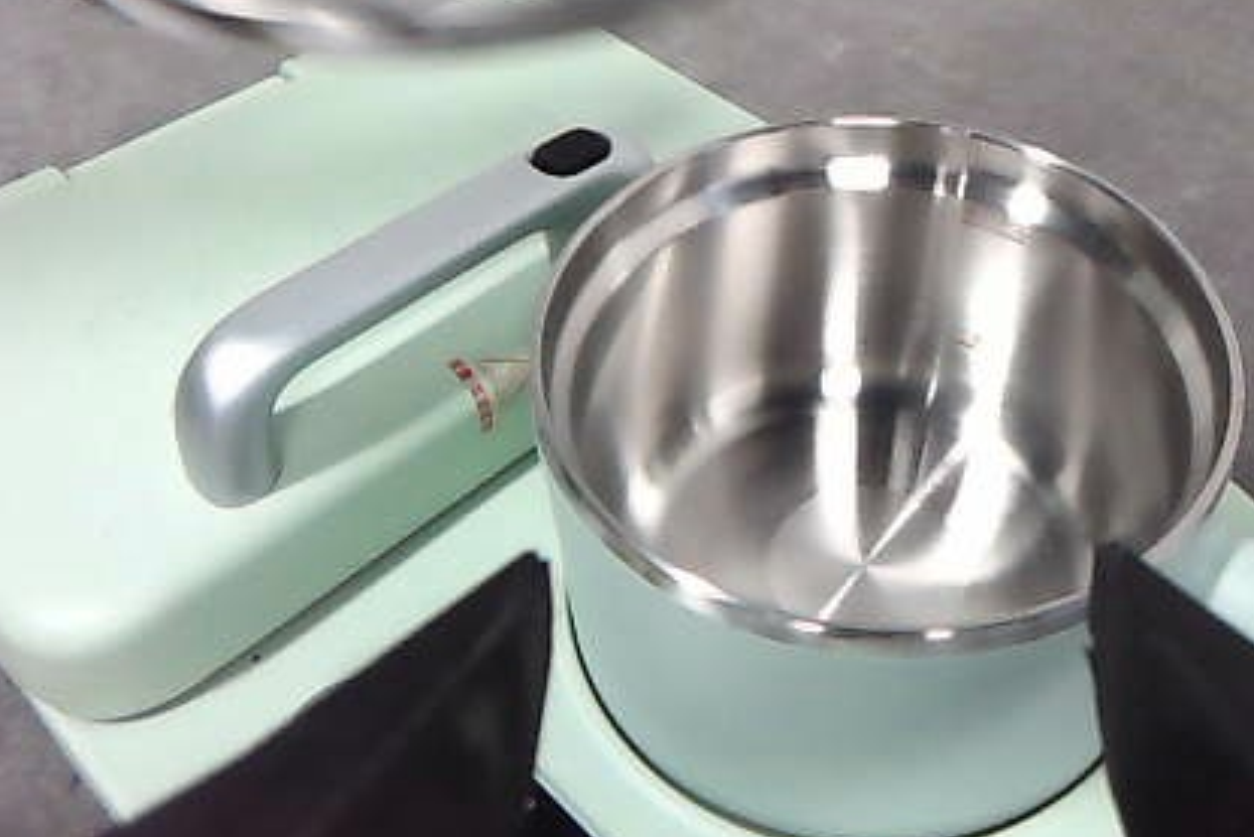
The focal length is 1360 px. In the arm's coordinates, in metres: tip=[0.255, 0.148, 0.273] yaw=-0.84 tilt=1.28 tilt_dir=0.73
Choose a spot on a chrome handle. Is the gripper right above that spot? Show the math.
Chrome handle: at (370, 282)
Going straight down, the gripper lands: below the image
Error right in the image ≈ -0.110 m
Error up in the image ≈ 0.181 m
Image right, in the arm's axes = (cos(yaw), sin(yaw)) = (cos(-0.84), sin(-0.84)) = (0.667, -0.745)
Image up, in the arm's axes = (-sin(yaw), cos(yaw)) = (0.745, 0.667)
Move = error right × image right + error up × image up = -0.110 × (0.667, -0.745) + 0.181 × (0.745, 0.667) = (0.061, 0.203) m
New position = tip + move = (0.255, 0.148) + (0.061, 0.203) = (0.316, 0.351) m
Distance to move = √(0.061² + 0.203²) = 0.212 m
Lined up (within 0.02 m)? 0.212 ≥ 0.02, so no
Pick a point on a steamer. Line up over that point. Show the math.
Steamer: at (886, 457)
Going straight down, the gripper lands: below the image
Error right in the image ≈ 0.018 m
Error up in the image ≈ 0.180 m
Image right, in the arm's axes = (cos(yaw), sin(yaw)) = (cos(-0.84), sin(-0.84)) = (0.667, -0.745)
Image up, in the arm's axes = (-sin(yaw), cos(yaw)) = (0.745, 0.667)
Move = error right × image right + error up × image up = 0.018 × (0.667, -0.745) + 0.180 × (0.745, 0.667) = (0.146, 0.107) m
New position = tip + move = (0.255, 0.148) + (0.146, 0.107) = (0.401, 0.255) m
Distance to move = √(0.146² + 0.107²) = 0.181 m
Lined up before the move (within 0.02 m)? 0.181 ≥ 0.02, so no
